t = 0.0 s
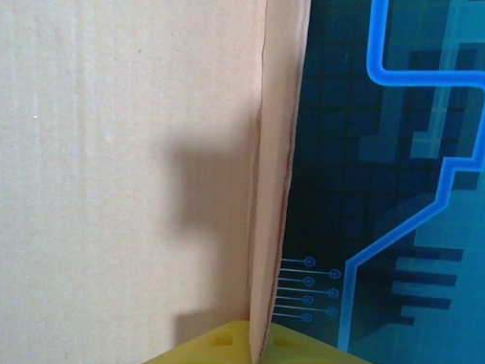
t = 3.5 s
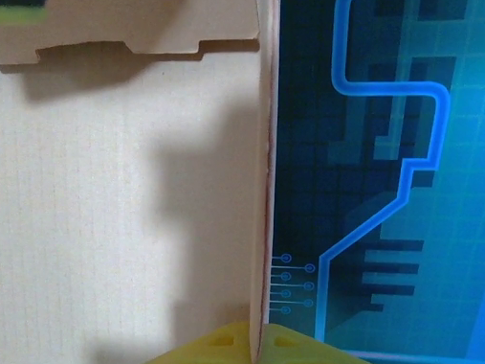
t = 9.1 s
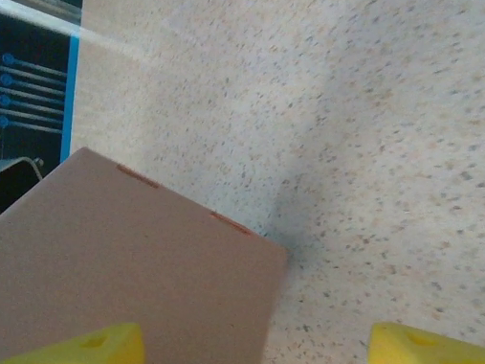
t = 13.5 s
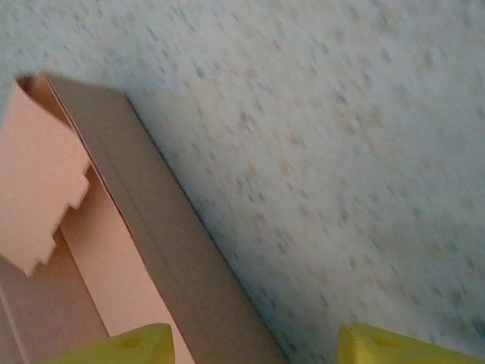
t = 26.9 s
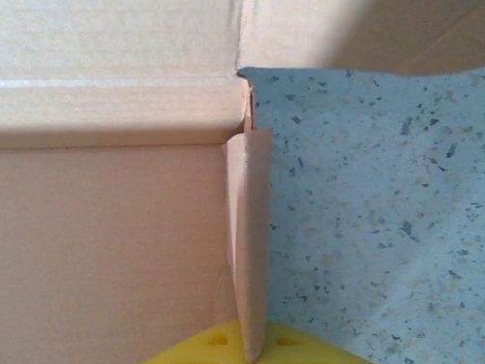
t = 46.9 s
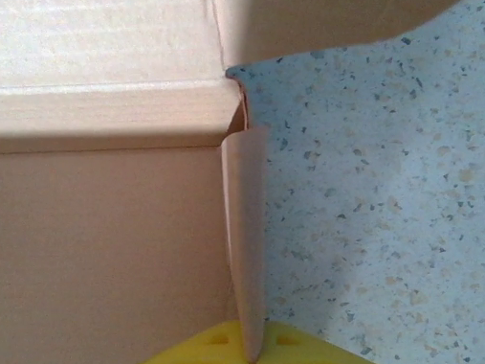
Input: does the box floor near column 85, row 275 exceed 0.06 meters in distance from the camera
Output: yep
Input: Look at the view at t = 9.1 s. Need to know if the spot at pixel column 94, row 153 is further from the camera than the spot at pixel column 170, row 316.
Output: yep
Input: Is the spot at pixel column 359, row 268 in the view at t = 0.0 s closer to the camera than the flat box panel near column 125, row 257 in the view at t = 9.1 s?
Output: nope
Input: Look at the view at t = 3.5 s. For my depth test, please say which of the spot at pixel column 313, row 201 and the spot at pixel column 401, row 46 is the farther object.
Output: the spot at pixel column 313, row 201
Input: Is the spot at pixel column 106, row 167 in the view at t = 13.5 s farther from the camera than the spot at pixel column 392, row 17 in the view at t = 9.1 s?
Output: nope
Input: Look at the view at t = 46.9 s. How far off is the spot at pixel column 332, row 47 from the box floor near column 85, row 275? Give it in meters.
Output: approx. 0.106 meters
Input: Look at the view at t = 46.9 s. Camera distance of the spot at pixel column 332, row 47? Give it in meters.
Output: approx. 0.118 meters
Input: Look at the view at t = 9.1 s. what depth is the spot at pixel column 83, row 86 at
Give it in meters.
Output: approx. 0.619 meters
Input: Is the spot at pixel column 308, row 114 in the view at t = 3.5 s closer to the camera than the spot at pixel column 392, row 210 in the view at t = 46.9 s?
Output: nope
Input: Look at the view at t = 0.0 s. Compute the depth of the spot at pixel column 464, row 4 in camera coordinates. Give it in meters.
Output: approx. 0.397 meters
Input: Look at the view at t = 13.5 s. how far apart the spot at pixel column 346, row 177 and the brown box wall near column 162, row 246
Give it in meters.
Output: approx. 0.064 meters
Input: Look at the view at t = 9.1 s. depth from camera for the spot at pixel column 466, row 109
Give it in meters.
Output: approx. 0.169 meters
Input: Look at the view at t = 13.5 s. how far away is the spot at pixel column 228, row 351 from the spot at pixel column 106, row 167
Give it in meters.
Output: approx. 0.075 meters
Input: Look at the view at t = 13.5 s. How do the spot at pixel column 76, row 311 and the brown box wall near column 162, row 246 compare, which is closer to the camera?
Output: the brown box wall near column 162, row 246
